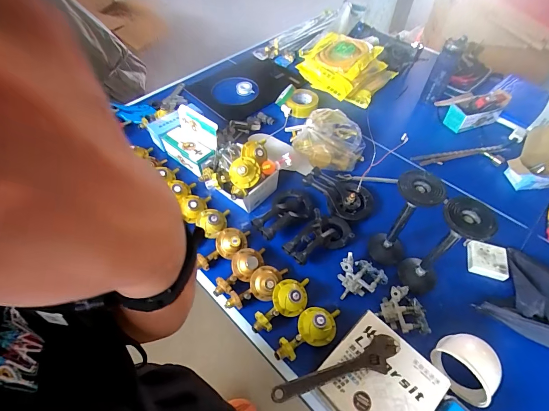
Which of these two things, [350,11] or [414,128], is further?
[350,11]

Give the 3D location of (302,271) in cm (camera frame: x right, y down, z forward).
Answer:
(7.3, 17.4, 80.4)

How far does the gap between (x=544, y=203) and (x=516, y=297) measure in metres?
0.411

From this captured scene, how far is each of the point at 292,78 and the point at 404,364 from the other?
1212mm

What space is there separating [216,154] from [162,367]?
0.634 meters

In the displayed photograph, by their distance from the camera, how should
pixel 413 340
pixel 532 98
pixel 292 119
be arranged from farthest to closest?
pixel 532 98 → pixel 292 119 → pixel 413 340

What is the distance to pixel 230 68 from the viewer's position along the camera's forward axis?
59.63 inches

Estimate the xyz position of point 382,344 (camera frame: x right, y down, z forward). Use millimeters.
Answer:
(204, 263, 574)

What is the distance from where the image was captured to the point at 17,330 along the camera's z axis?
180 millimetres

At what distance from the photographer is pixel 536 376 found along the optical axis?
2.122 ft

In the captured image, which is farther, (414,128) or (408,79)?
(408,79)

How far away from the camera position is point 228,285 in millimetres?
735

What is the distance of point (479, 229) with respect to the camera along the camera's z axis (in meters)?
0.559

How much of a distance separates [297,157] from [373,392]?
27.16 inches

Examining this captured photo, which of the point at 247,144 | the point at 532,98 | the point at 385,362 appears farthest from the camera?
the point at 532,98

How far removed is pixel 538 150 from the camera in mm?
987

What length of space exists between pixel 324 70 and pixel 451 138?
0.577m

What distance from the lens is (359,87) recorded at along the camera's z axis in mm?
1279

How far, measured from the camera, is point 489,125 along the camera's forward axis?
117.4 cm

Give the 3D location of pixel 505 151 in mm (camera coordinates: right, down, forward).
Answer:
(827, -194, 1087)

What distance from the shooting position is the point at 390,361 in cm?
56.1

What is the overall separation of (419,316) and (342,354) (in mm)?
234
